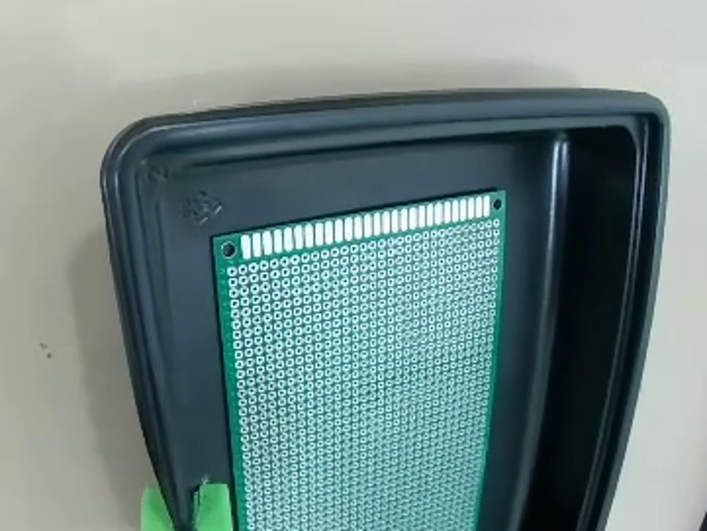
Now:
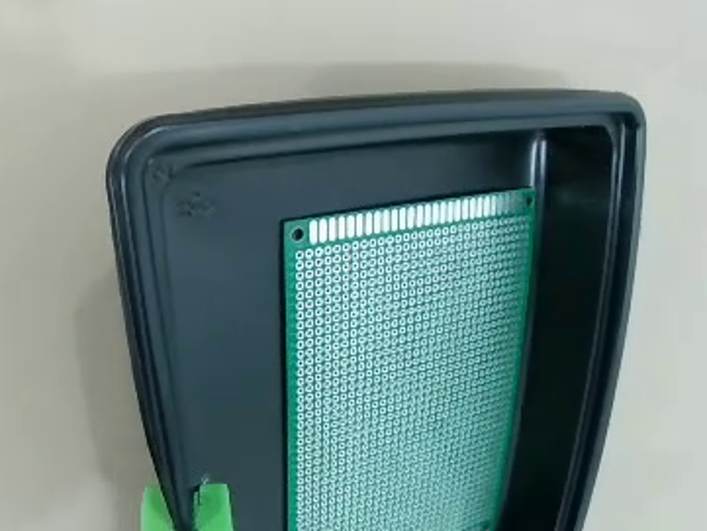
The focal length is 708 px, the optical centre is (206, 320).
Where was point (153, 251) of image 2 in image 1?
moved
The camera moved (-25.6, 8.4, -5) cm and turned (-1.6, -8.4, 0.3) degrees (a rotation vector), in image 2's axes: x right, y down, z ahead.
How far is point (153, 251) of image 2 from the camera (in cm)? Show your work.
Match in image 1: it moved, so can't triangulate
Depth ~ 11.6 cm
